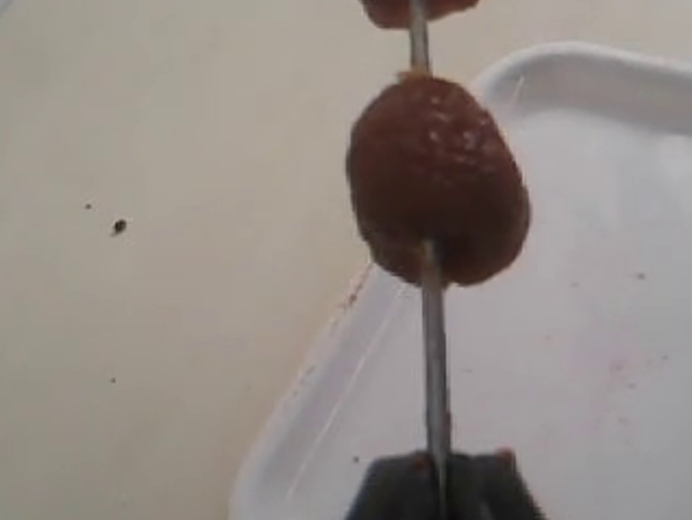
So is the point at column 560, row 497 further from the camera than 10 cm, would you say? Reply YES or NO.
YES.
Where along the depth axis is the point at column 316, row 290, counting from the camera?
32.8 cm.
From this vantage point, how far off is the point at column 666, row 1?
35.8 cm.
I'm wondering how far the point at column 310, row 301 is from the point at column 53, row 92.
15.4 cm.
